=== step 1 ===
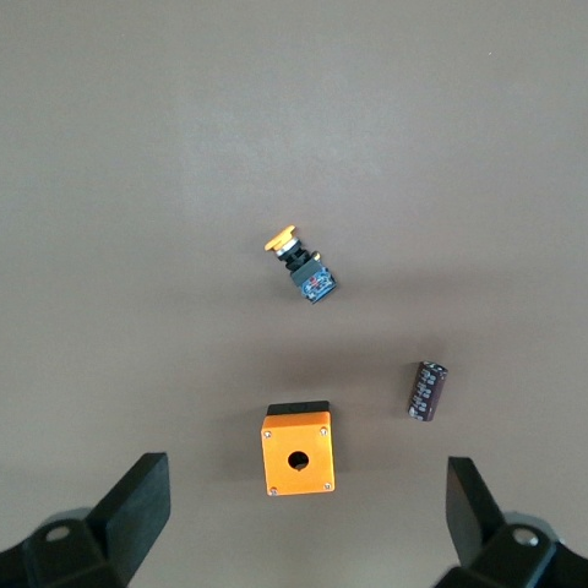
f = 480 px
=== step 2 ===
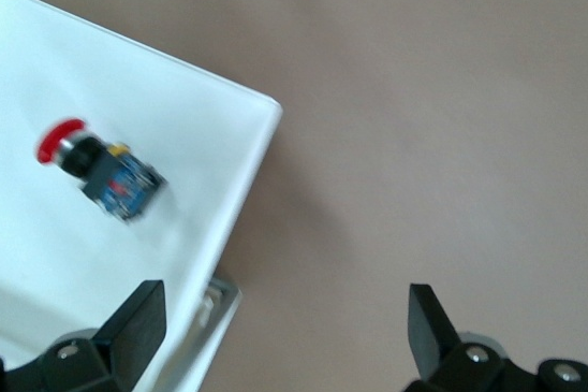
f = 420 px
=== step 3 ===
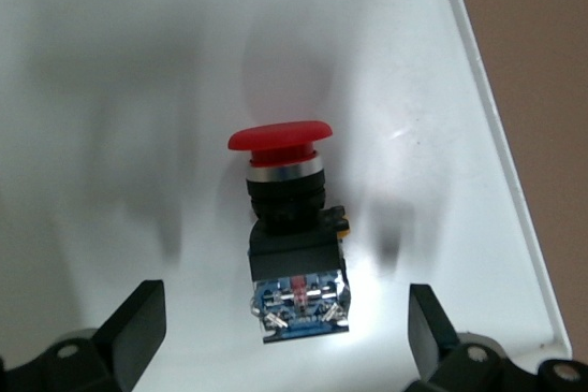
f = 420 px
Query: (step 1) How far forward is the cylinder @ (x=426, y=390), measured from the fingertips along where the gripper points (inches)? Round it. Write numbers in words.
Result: fourteen inches
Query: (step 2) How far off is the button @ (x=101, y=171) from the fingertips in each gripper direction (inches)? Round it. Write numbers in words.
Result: five inches left / one inch up / five inches forward
